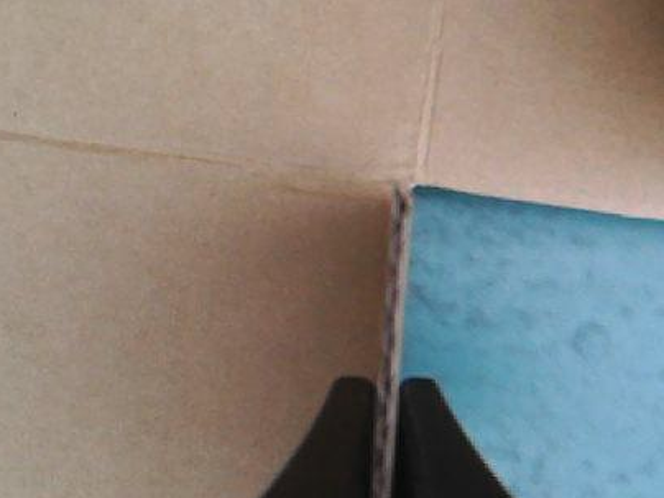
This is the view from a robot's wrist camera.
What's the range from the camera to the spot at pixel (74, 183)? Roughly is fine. 19 centimeters.
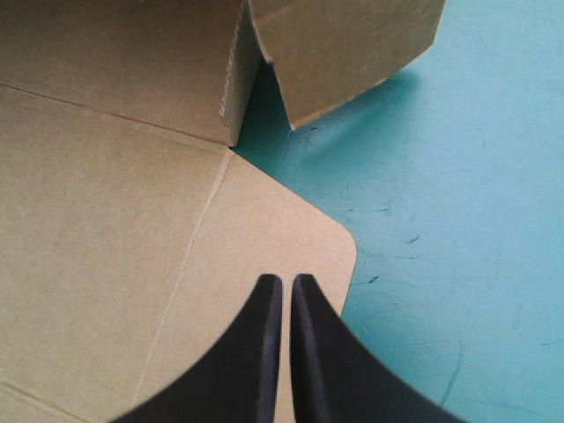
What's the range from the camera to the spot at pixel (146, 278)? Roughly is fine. 26 centimeters.
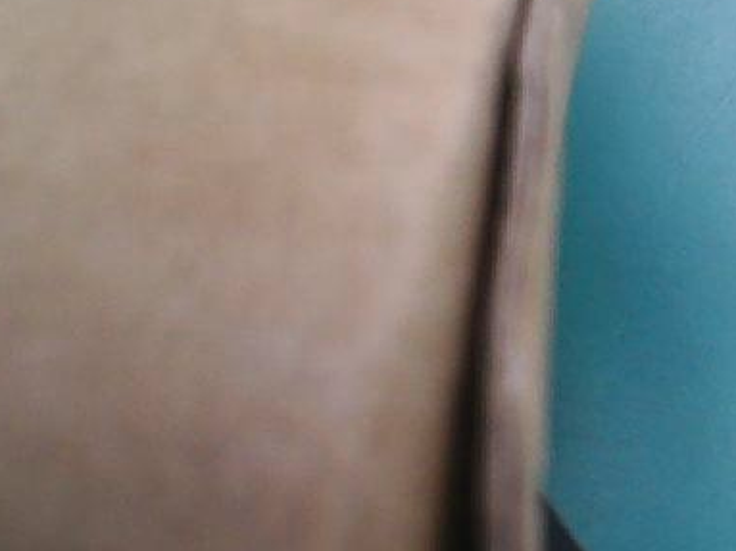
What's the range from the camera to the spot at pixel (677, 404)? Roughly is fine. 23 centimeters.
